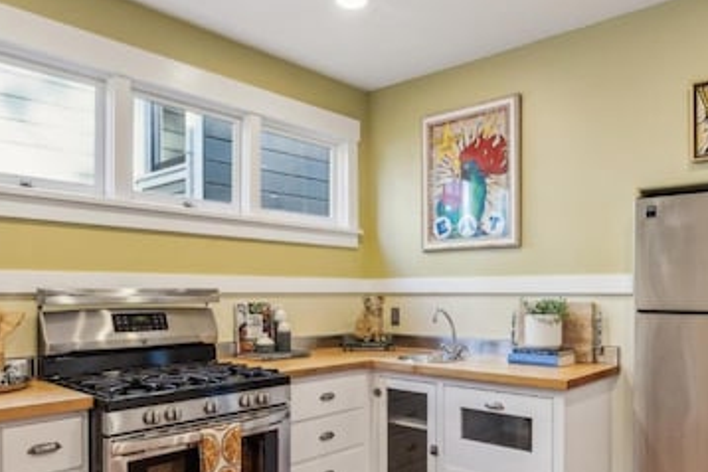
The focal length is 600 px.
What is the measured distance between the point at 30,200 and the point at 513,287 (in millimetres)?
2240

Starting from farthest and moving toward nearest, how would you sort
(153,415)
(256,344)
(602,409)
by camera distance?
(256,344), (602,409), (153,415)

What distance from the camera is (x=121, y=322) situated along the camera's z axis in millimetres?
2685

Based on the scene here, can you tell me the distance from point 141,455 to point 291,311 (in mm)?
1484

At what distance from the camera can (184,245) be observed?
9.95ft

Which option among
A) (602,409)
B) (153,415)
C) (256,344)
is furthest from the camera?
(256,344)

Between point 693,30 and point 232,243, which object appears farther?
point 232,243

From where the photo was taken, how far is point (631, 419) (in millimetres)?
2536

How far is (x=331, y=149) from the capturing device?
155 inches

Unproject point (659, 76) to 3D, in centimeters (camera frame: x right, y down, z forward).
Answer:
(139, -72, 269)

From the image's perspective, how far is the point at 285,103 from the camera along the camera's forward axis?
11.5 ft

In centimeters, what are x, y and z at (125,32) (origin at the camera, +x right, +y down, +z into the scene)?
(-100, -89, 291)

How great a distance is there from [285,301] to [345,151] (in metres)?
1.09

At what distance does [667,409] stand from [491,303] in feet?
3.54

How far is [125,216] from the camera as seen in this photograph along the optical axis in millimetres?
2825

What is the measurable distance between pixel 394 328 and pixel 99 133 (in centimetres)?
192

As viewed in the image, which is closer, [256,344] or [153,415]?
[153,415]

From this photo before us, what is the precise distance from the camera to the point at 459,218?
134 inches

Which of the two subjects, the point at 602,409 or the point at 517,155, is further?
the point at 517,155

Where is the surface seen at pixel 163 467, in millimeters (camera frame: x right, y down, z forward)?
(-668, 823, 2097)

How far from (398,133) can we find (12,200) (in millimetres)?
2136

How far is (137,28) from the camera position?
2.95 meters

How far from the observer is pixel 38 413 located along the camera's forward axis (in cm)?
193
